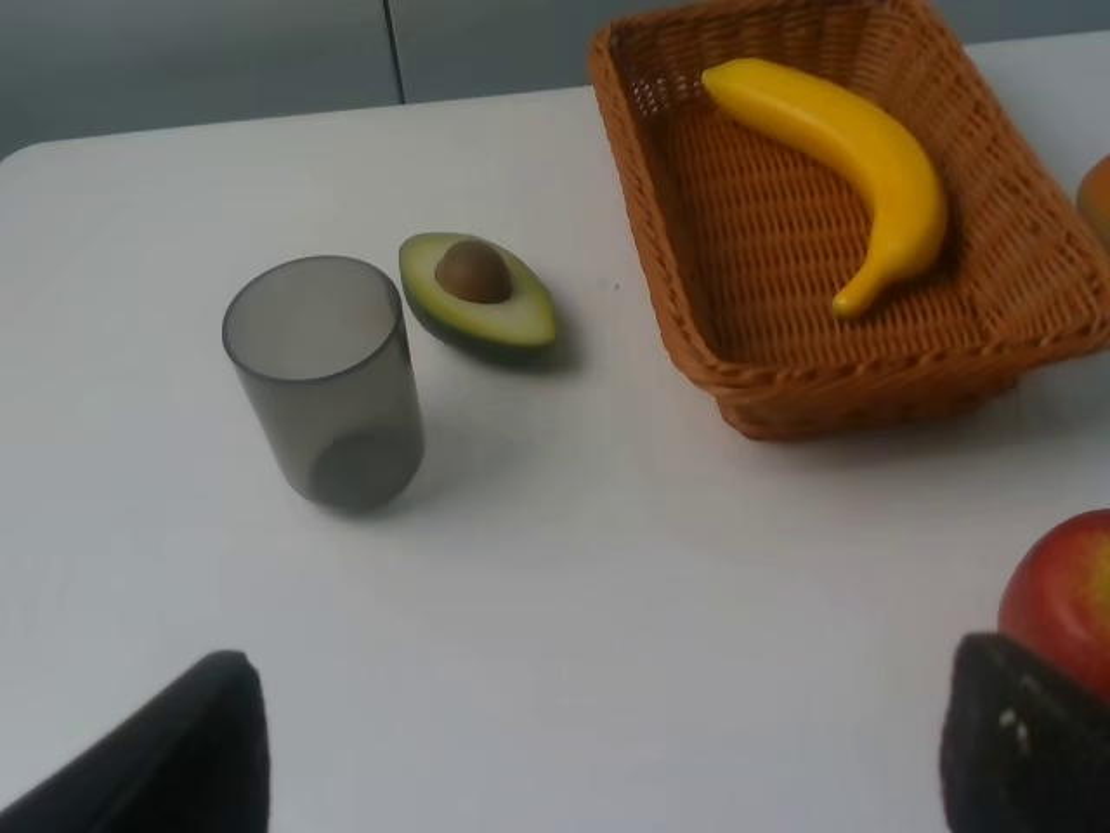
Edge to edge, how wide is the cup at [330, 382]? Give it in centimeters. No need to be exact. 7 cm
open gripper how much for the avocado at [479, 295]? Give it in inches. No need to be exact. 2 in
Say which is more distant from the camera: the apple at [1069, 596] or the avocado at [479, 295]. The avocado
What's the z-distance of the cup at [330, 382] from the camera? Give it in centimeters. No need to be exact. 40 cm
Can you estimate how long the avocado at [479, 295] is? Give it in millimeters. 84 mm
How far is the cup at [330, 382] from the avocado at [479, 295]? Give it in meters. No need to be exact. 0.13 m
